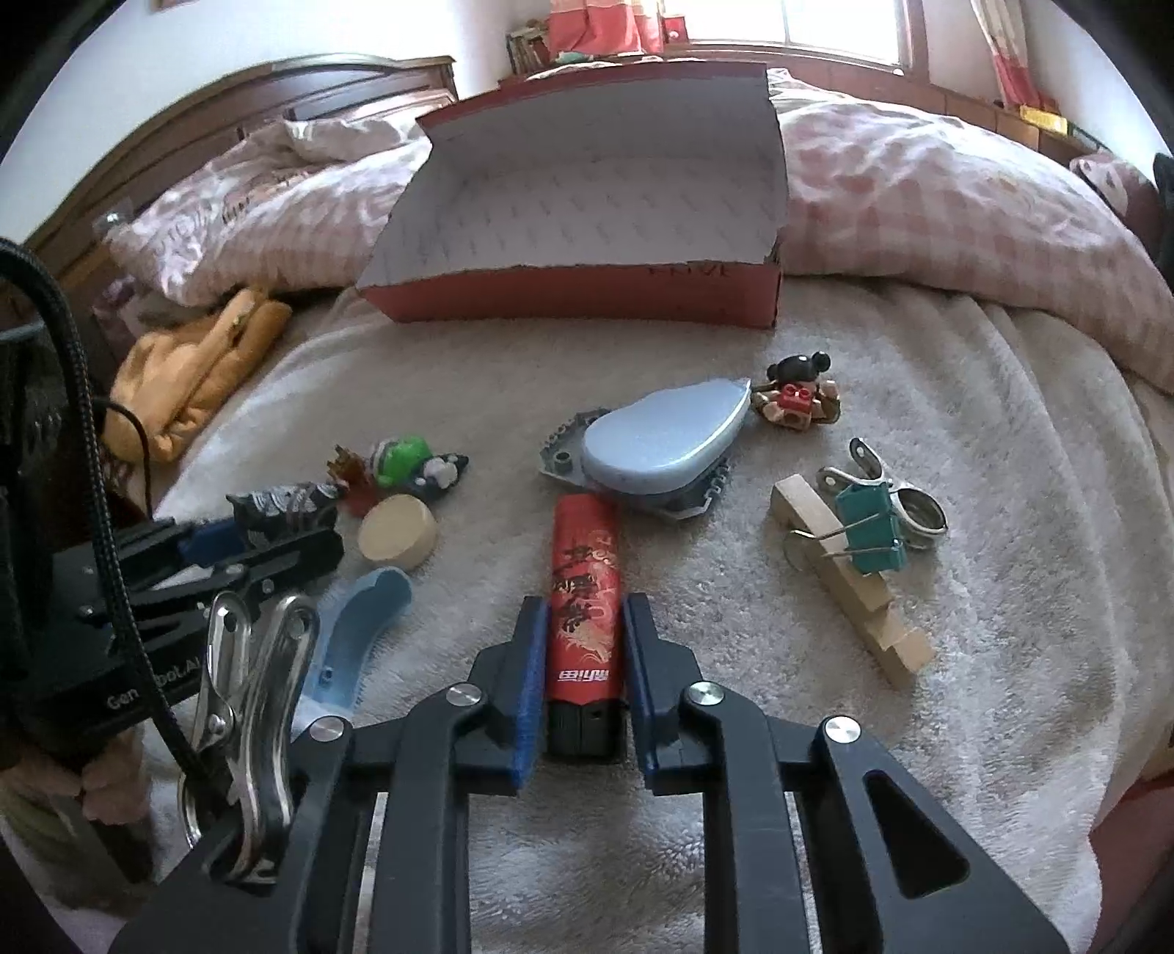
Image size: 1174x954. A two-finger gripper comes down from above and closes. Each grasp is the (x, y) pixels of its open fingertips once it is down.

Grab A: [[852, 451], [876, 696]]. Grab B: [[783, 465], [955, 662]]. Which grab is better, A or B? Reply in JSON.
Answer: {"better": "B", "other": "blocked"}

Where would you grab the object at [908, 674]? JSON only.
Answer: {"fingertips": [[774, 468], [955, 661]]}

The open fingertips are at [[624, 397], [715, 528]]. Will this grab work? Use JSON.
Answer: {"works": true}

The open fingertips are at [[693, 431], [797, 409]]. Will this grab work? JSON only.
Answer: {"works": false, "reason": "too_narrow"}

